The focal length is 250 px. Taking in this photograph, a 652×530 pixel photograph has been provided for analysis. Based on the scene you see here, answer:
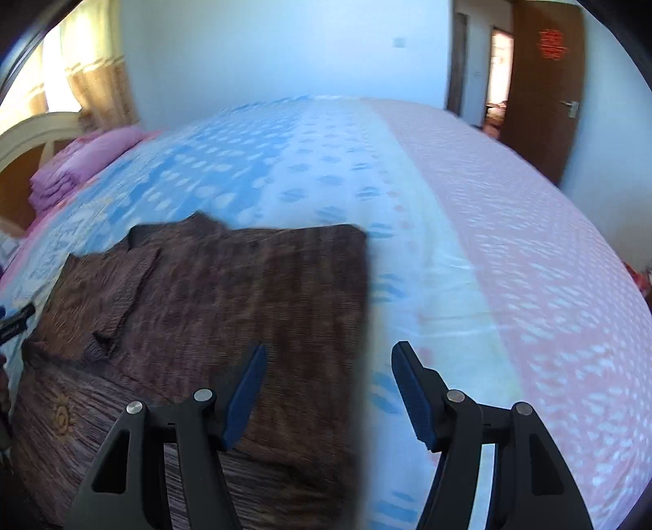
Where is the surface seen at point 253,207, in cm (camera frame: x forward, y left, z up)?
(26.3, 8.4, 8.2)

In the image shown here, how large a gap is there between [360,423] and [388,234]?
0.164 metres

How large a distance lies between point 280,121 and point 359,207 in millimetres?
497

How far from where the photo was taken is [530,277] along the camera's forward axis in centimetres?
18.5

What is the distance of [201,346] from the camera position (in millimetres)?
147

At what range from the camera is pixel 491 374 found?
0.132 m

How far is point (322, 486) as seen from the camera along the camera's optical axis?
3.43 inches

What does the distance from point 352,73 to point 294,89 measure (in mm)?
459

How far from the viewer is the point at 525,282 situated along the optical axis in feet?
0.596

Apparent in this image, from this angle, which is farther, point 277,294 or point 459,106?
point 459,106

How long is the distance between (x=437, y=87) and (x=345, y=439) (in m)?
2.303

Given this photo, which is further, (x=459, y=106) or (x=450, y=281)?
(x=459, y=106)

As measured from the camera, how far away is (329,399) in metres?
0.122

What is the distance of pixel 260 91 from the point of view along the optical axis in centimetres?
146.2

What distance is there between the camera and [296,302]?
164mm

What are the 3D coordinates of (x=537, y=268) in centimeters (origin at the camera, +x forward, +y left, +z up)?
(19.3, -21.7, 1.3)

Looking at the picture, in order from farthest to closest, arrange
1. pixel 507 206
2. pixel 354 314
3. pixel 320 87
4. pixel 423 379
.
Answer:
1. pixel 320 87
2. pixel 507 206
3. pixel 354 314
4. pixel 423 379

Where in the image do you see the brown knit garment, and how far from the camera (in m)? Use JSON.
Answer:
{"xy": [228, 310], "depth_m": 0.165}

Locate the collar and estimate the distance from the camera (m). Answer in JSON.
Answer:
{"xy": [135, 261], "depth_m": 0.200}
